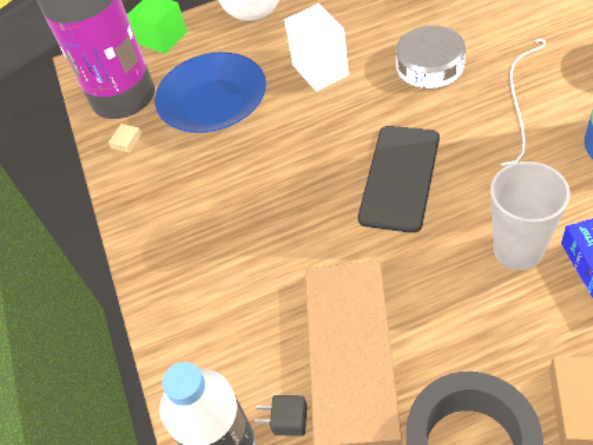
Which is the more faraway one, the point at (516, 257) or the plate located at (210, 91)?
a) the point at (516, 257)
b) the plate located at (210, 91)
b)
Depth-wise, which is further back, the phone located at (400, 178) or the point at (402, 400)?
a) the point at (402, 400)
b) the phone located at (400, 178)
b)
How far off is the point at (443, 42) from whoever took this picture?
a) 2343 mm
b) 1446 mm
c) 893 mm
c)
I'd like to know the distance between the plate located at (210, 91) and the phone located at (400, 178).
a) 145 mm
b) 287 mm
b)
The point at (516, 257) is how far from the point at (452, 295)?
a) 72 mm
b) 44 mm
a)
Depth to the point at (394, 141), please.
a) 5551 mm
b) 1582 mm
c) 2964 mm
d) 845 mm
d)
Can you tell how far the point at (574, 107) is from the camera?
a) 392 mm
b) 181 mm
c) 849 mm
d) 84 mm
c)
